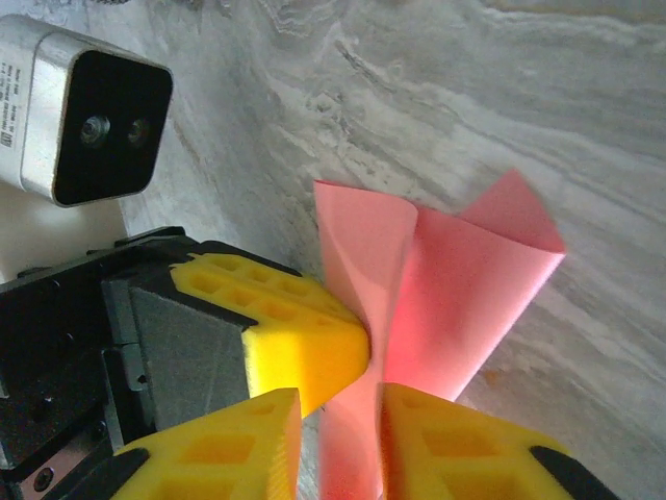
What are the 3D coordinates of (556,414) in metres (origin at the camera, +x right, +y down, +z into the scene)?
(0.043, 0.032, 0.079)

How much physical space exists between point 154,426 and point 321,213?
86mm

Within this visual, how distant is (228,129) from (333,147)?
85mm

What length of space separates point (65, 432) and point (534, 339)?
0.411 feet

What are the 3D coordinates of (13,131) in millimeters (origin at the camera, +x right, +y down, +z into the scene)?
(-84, -31, 105)

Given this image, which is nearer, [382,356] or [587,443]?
[587,443]

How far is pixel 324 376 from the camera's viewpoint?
0.383 ft

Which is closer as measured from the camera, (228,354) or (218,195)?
(228,354)

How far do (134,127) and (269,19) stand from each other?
56 mm

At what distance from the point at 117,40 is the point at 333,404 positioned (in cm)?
37.0

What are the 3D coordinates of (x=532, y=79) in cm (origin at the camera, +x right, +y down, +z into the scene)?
(3.3, -2.9, 6.8)

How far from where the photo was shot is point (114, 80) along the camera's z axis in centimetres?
11.2

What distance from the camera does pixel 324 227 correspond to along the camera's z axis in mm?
132

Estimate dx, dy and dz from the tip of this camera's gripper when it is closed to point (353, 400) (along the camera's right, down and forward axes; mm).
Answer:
(5, 16, 46)

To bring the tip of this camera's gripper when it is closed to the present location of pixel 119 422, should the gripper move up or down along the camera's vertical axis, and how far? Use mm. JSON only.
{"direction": "down", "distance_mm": 18}

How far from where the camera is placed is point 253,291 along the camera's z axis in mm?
124

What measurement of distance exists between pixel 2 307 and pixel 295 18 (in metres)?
0.109

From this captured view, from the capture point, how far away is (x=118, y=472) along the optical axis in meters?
0.058

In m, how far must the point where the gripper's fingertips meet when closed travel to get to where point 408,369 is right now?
0.027

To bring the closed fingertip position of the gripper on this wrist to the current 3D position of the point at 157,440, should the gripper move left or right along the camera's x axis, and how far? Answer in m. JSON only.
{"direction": "left", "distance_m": 0.031}

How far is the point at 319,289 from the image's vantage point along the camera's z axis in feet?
0.464

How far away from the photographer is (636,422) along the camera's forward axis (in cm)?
6.7

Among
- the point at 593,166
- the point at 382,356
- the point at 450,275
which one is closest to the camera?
the point at 593,166

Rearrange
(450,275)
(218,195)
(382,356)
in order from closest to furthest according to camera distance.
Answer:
1. (450,275)
2. (382,356)
3. (218,195)

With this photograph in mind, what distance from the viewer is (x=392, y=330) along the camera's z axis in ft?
0.374

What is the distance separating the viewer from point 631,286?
63 millimetres

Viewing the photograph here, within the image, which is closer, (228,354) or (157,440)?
(157,440)
